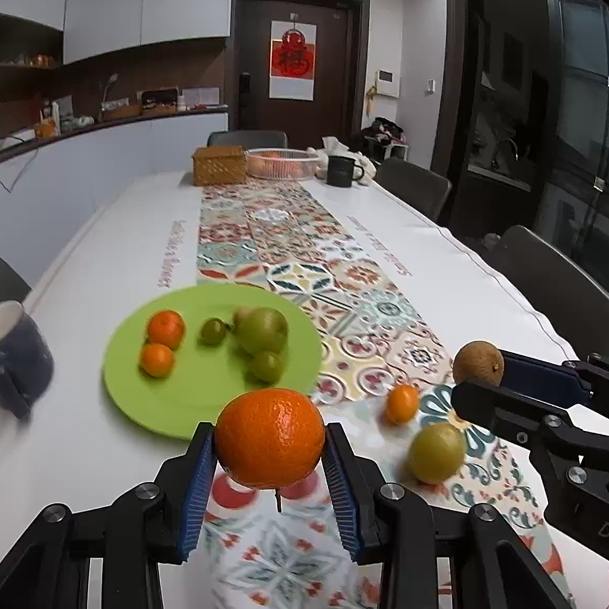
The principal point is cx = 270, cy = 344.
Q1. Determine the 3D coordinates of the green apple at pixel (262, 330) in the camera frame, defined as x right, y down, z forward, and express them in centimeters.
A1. (-0.6, -1.8, 29.5)

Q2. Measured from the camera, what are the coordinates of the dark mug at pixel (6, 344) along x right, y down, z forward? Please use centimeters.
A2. (-24.0, -0.5, 22.2)

